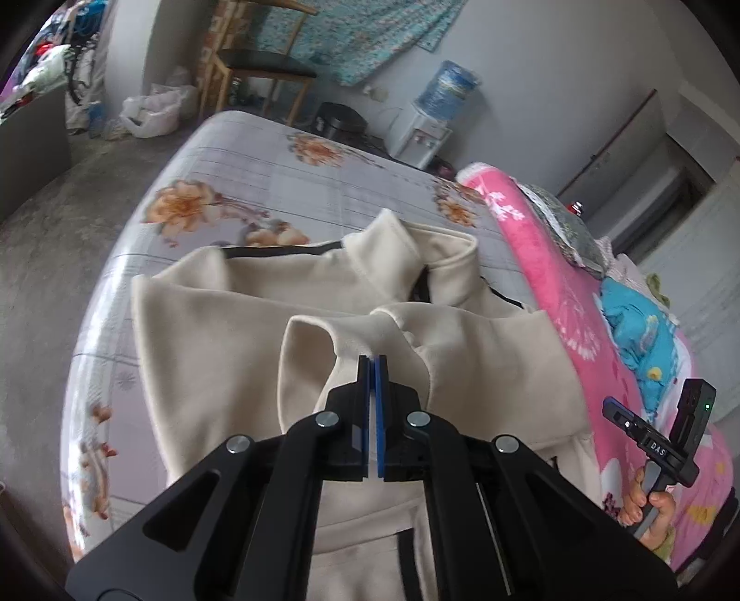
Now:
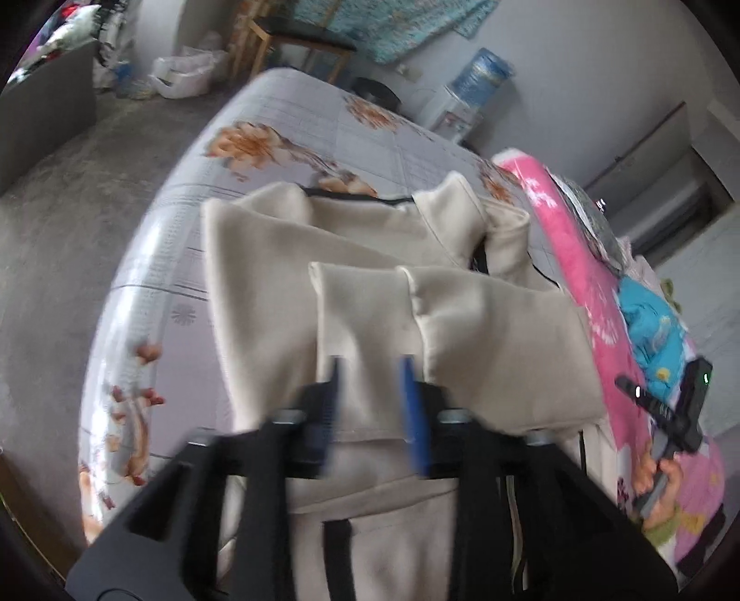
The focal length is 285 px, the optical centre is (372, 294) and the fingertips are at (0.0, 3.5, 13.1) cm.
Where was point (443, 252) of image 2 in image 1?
[376, 295]
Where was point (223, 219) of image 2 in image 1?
[146, 296]
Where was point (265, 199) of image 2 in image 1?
[185, 268]
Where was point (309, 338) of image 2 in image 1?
[226, 400]
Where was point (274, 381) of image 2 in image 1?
[193, 441]
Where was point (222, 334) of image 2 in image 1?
[152, 401]
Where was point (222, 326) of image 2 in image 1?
[151, 393]
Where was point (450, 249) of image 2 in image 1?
[384, 292]
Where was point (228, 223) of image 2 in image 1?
[150, 299]
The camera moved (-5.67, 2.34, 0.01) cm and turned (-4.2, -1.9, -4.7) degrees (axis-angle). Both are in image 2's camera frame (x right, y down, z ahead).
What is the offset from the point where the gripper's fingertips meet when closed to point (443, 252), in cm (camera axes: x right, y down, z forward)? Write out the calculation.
Same point in image 1: (376, 295)
Lens distortion: small
With the camera's turn undone = (376, 295) rotated by (4.2, 1.9, 4.7) degrees = (386, 275)
Shift in x = 386 − 443 = -57 px
Pixels from centre = 386 − 372 = 14 px
Depth = (focal length × move right − pixels from centre × move ahead) / shift = (285 × (-5.67) − 14 × 0.01) / (-57) = (-1615.95 − 0.14) / (-57) = -1616.09 / (-57) = 28.4 cm
Right of the camera ≈ 7.3 cm
Down from the camera ≈ -4.4 cm
From the fingertips = (right, down, depth) − fingertips = (7.3, -4.4, 28.4) − (0.0, 3.5, 13.1) = (7.3, -7.9, 15.3) cm
Would closing now pinch that exact spot? no
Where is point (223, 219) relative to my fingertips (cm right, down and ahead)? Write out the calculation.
Same point in image 1: (146, 296)
Lens distortion: too large to triangulate
Estimated depth ≈ 15.5 cm
Right of the camera ≈ -9.2 cm
Down from the camera ≈ -4.6 cm
From the fingertips = (right, down, depth) − fingertips = (-9.2, -4.6, 15.5) − (0.0, 3.5, 13.1) = (-9.2, -8.1, 2.4) cm
Would closing now pinch that exact spot? no
